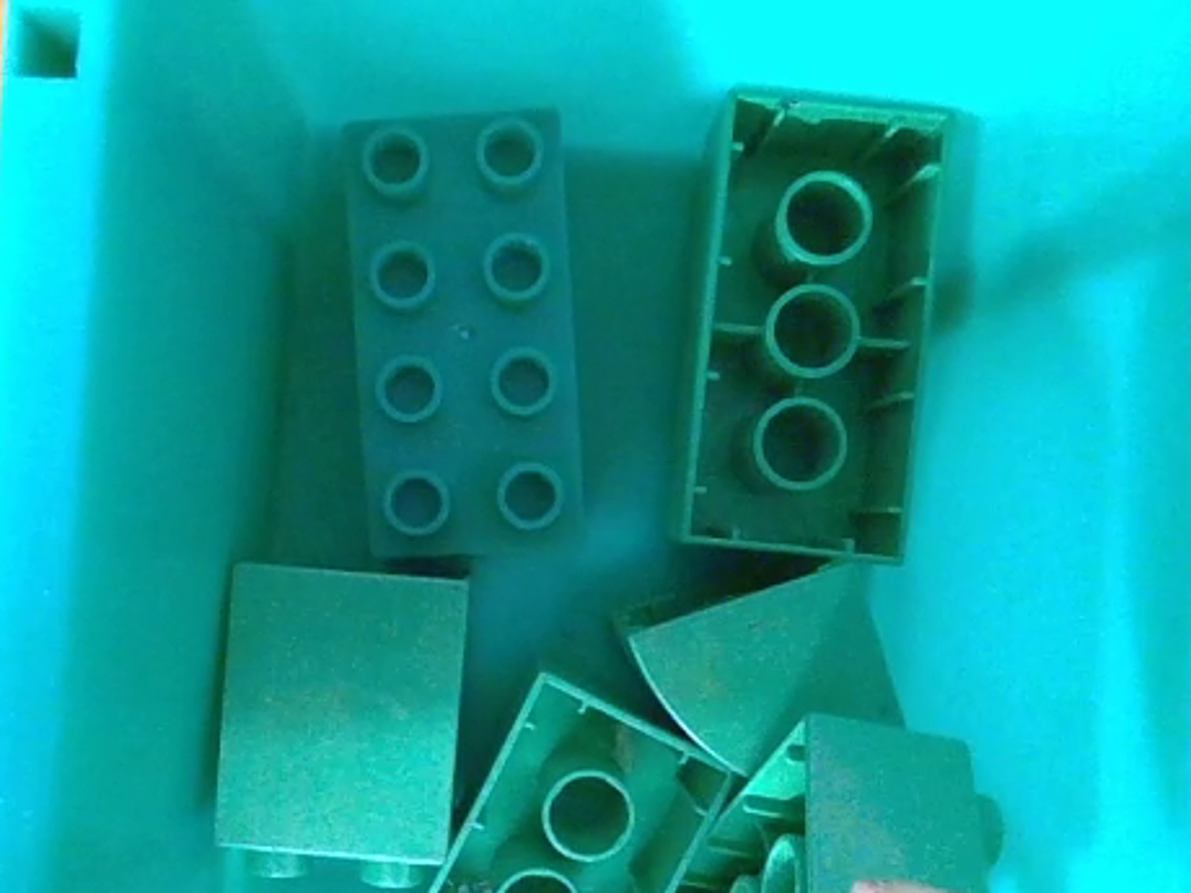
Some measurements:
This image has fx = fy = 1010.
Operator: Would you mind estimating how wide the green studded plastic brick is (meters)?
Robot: Around 0.032 m.
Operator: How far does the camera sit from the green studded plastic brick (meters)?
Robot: Around 0.148 m.
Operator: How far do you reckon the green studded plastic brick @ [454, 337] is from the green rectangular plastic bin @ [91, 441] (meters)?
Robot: Around 0.067 m.
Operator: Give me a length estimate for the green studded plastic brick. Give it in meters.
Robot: Around 0.064 m.
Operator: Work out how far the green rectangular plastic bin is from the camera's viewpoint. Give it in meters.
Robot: Around 0.092 m.
